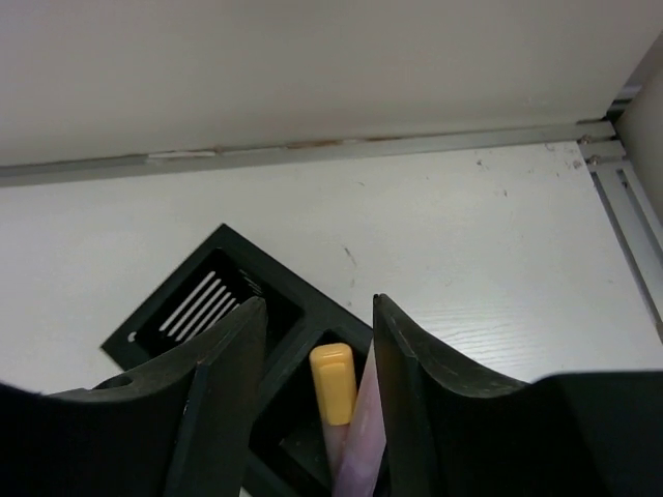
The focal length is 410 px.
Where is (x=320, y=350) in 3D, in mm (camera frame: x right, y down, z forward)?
(-7, 54, 224)

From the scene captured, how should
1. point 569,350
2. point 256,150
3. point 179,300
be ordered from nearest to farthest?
point 179,300 → point 569,350 → point 256,150

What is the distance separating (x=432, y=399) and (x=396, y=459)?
1.82 inches

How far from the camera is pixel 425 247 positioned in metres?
0.398

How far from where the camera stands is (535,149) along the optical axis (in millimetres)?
446

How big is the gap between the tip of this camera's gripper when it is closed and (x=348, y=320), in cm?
8.8

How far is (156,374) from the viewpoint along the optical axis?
79 mm

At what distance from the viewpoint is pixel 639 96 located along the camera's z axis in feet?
1.451

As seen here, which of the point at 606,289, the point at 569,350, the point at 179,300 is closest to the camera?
the point at 179,300

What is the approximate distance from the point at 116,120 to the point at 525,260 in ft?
1.450

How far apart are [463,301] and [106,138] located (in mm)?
418

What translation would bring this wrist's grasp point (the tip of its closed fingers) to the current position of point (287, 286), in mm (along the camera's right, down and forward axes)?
(-22, 2, 97)

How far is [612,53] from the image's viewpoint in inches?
15.70

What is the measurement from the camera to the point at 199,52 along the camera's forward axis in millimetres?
369

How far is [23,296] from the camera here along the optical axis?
39.8 centimetres

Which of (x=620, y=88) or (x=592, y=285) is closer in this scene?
(x=592, y=285)

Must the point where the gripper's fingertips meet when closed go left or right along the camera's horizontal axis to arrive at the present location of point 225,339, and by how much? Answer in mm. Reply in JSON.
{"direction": "left", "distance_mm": 21}

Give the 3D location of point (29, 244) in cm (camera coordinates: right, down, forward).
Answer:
(-32.0, -0.7, 42.6)

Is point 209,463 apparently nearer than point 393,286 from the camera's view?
Yes

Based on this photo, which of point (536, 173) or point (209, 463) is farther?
point (536, 173)

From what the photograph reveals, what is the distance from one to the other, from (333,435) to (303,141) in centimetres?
34.3

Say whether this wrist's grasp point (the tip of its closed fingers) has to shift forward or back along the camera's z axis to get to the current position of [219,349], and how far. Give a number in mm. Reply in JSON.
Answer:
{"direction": "back", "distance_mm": 56}

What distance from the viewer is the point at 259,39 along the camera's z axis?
0.362 m

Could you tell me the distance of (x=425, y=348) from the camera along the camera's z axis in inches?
3.64

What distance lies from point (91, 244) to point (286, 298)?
287mm

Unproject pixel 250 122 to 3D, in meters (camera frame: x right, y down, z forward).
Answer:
(-0.092, -0.142, 0.450)

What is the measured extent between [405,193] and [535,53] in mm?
182
